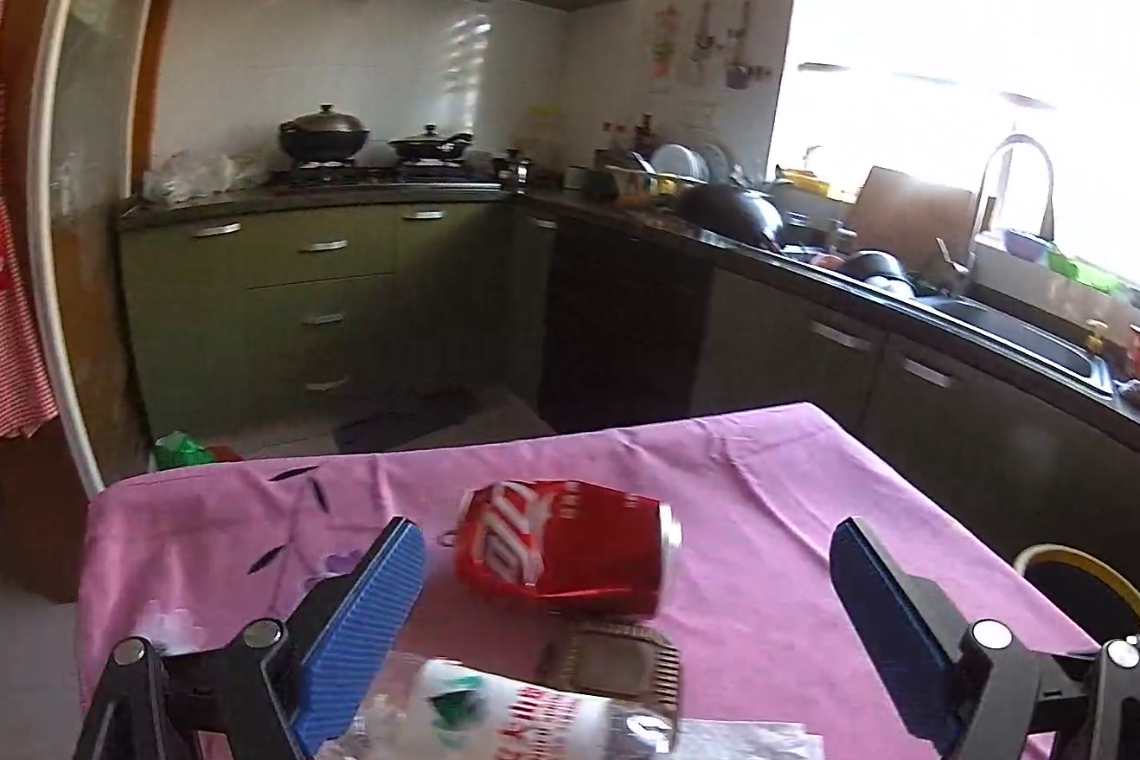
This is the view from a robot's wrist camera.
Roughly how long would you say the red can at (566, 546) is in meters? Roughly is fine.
0.11 metres
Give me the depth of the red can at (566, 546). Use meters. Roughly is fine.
0.26 metres
